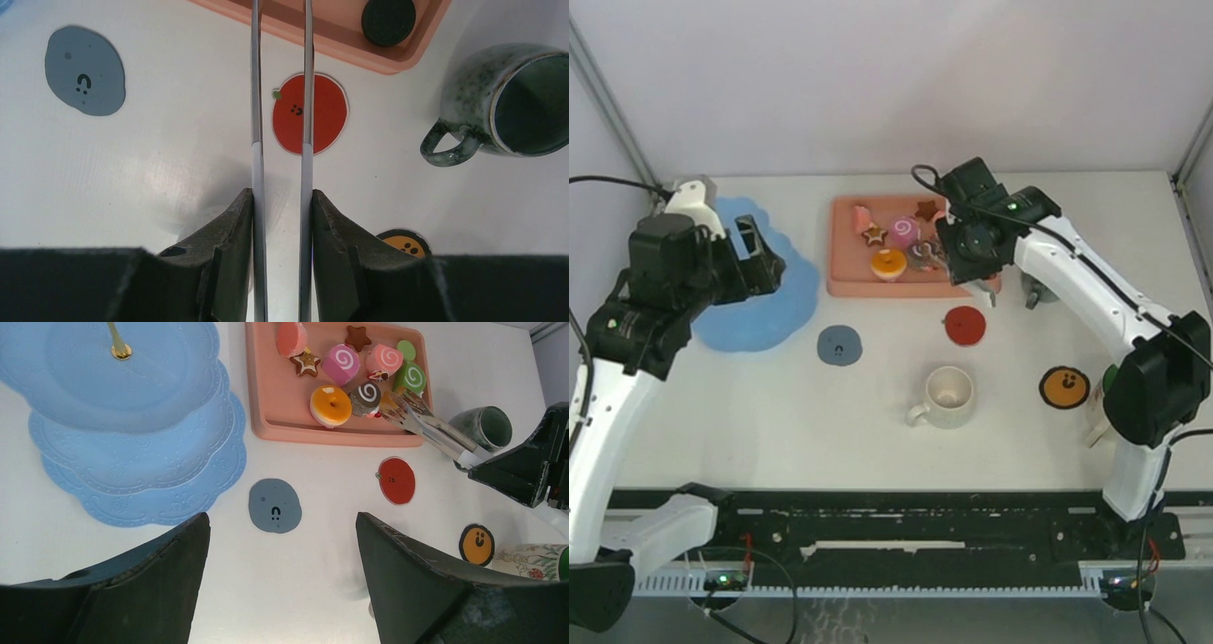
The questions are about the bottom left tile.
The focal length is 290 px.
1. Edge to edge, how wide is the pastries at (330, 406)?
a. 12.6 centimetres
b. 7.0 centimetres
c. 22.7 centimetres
b.
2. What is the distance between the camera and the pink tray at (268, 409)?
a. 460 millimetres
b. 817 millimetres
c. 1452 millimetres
a.
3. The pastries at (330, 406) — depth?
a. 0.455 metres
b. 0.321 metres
a.
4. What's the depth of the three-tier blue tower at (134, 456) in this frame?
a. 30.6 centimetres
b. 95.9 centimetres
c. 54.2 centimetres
a.
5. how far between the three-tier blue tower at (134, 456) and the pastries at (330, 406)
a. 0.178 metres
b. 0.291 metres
b.
